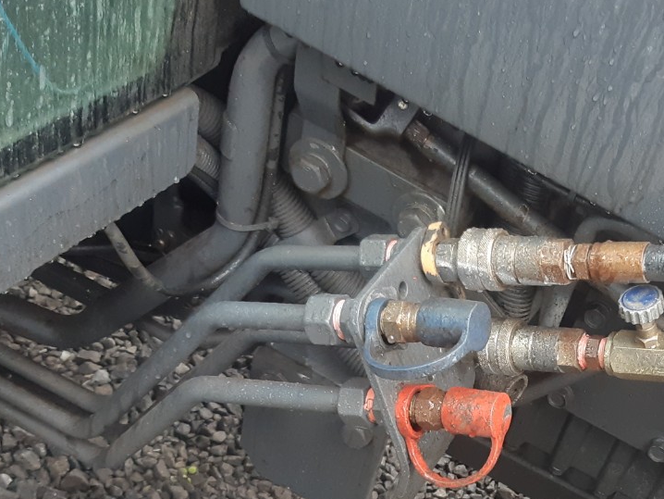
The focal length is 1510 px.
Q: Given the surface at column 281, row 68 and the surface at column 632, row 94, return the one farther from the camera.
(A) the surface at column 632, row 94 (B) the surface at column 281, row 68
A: (B) the surface at column 281, row 68
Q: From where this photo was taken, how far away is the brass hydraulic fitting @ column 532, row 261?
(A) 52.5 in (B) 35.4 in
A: (B) 35.4 in
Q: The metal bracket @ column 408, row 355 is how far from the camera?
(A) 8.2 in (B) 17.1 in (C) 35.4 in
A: (C) 35.4 in
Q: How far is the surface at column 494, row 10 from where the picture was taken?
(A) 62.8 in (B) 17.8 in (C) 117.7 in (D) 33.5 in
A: (D) 33.5 in
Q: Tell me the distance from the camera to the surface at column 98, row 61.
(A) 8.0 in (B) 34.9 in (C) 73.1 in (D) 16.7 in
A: (B) 34.9 in
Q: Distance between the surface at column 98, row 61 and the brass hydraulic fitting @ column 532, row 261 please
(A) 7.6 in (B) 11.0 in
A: (B) 11.0 in
